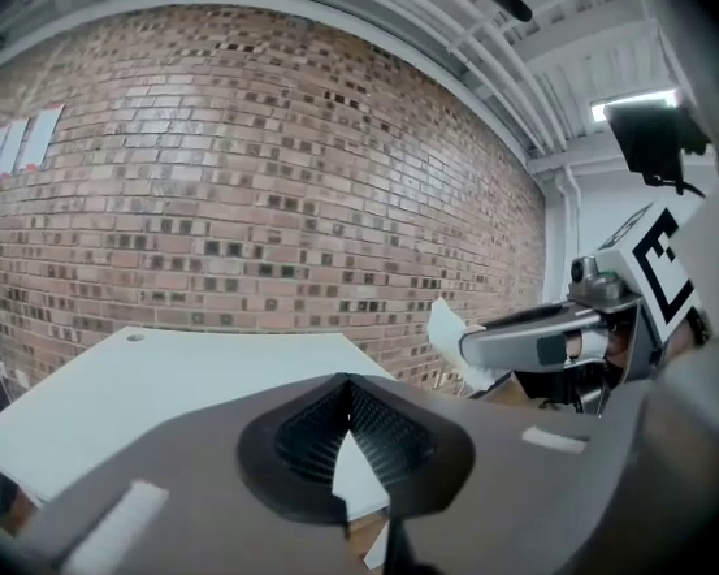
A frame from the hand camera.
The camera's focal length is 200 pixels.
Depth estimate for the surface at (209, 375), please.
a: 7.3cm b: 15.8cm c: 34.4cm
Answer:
c
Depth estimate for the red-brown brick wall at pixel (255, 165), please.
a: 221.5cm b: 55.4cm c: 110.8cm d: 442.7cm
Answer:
b
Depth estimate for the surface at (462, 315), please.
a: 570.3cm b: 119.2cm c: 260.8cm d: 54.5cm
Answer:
b
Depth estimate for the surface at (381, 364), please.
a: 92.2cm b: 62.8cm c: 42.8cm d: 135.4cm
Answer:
a
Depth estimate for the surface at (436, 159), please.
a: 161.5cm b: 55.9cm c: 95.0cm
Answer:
c
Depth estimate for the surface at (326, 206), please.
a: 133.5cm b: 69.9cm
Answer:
b
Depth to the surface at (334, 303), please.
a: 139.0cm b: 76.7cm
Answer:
b
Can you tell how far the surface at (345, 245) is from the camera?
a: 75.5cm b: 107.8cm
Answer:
a
